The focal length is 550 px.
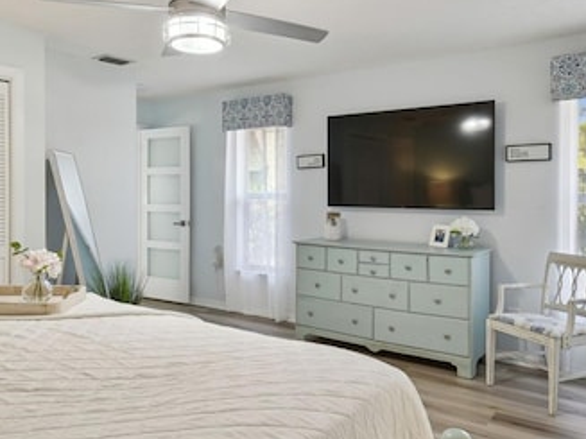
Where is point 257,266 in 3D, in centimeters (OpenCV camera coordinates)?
(-37, 46, 554)

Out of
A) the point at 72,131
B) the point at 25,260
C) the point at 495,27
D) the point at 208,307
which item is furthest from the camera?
the point at 208,307

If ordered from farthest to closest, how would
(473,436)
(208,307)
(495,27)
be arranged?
(208,307) → (495,27) → (473,436)

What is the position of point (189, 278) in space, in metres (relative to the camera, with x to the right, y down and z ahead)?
(-1.14, 0.64, 6.00)

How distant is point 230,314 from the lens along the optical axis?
5591mm

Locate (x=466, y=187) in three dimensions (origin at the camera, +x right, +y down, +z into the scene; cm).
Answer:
(131, -25, 423)

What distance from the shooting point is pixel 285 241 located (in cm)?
527

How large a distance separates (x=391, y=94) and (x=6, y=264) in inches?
126

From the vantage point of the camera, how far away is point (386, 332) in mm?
4238

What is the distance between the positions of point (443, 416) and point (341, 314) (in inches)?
55.9

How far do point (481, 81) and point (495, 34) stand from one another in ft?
1.61

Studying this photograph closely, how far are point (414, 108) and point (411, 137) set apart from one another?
0.78 feet

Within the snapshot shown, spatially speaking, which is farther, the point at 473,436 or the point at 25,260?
the point at 473,436

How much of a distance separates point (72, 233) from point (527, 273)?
3.32 meters

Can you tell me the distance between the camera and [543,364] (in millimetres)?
3851

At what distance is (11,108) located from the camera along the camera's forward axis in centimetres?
352

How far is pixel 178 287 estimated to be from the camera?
6.08 meters

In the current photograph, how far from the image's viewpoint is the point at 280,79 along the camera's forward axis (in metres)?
5.19

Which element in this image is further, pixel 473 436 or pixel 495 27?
pixel 495 27

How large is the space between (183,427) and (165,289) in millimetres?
5214

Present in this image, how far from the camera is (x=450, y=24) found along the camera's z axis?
3519mm

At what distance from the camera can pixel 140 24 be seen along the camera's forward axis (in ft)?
11.3
